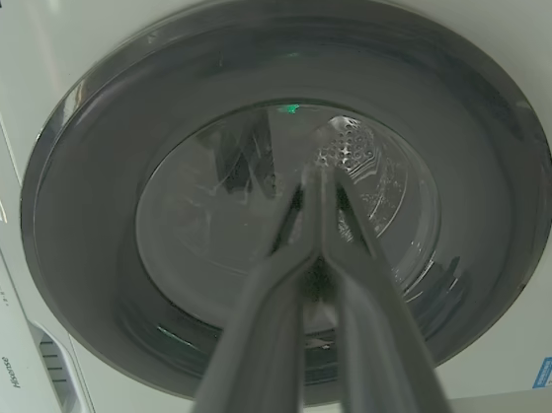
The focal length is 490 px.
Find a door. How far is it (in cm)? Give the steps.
Location: (86, 177)
Opposite edges: (21, 221), (549, 152)
Size in pixels = sqrt((549 - 21)**2 + (221 - 152)**2) = 532 px
Actual size ~ 43.4 cm
Depth = focal length * actual size / size in pixels = 490 * 43.4 / 532 = 40.0 cm
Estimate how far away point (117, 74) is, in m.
0.341
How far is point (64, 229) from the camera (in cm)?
39.9
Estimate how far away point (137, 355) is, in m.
0.496
